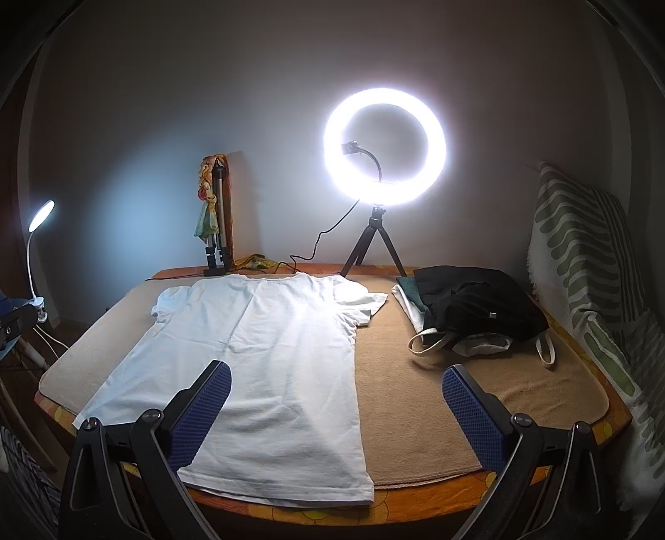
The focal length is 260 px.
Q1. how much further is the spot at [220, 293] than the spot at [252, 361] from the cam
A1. The spot at [220, 293] is farther from the camera than the spot at [252, 361] by 7.5 in.

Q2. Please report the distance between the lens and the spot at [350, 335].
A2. In camera coordinates, the spot at [350, 335] has a depth of 17.2 in.

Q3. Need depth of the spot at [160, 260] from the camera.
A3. The spot at [160, 260] lies at roughly 29.3 in from the camera.

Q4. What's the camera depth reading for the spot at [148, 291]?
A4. Looking through the camera, the spot at [148, 291] is about 23.4 in away.

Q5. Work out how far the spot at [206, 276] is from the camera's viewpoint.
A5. The range from the camera to the spot at [206, 276] is 26.6 in.

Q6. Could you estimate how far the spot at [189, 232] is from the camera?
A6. The spot at [189, 232] lies at roughly 27.7 in from the camera.

